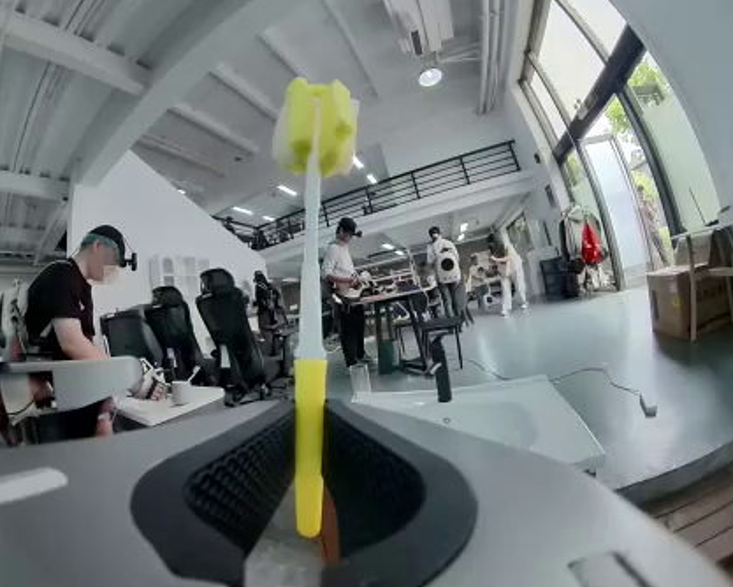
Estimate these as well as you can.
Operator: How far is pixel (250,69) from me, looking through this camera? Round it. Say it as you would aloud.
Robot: Four hundred twenty-five centimetres
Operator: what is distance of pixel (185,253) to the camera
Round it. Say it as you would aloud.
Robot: Three hundred forty-seven centimetres
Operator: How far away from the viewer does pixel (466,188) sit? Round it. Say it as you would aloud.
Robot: Five hundred sixty-five centimetres
